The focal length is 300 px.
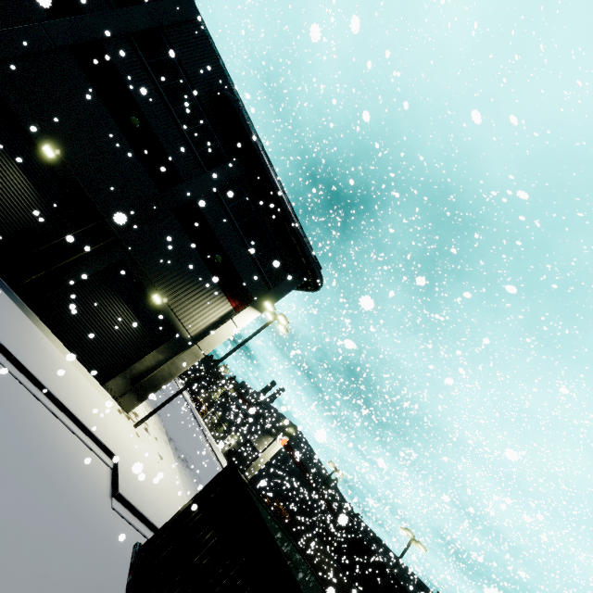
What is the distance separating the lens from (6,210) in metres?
13.2

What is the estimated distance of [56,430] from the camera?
30.1 feet

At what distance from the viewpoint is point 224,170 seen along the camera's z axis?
1750 centimetres

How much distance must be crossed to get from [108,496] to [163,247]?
37.6ft

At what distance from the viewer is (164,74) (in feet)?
51.8

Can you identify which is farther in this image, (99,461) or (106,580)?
(99,461)

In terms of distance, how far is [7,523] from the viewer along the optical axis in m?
5.50

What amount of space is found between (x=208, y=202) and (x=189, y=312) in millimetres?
6554

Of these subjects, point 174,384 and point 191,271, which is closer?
point 191,271

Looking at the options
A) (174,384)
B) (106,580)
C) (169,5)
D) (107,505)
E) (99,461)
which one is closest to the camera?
(106,580)

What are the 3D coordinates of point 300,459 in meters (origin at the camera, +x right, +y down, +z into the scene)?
(0.65, 25.37, 46.25)

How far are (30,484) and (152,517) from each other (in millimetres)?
4925

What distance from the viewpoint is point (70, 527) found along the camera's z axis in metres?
6.86

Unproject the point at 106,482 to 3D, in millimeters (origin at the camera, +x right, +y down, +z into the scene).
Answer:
(-6221, 6070, 9688)

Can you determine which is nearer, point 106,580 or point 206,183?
point 106,580

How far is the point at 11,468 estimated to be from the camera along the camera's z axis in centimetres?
648

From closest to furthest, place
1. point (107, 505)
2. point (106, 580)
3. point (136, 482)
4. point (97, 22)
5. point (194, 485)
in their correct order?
1. point (106, 580)
2. point (107, 505)
3. point (136, 482)
4. point (97, 22)
5. point (194, 485)

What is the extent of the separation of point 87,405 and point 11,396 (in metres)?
3.92

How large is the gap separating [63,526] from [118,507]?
2.79 metres

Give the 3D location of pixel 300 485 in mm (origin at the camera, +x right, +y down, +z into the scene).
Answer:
(657, 29836, 46688)

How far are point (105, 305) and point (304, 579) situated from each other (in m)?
15.6

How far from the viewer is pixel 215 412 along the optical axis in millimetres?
59656

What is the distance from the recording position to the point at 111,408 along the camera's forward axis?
1423cm
